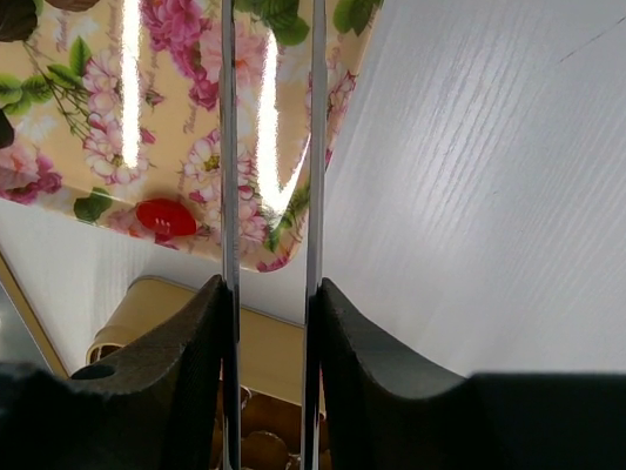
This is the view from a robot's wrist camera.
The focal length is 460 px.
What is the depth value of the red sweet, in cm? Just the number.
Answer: 24.5
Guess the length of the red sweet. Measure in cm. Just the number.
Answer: 2.9
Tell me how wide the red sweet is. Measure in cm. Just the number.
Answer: 2.0
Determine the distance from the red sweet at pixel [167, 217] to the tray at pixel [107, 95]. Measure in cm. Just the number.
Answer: 6.8
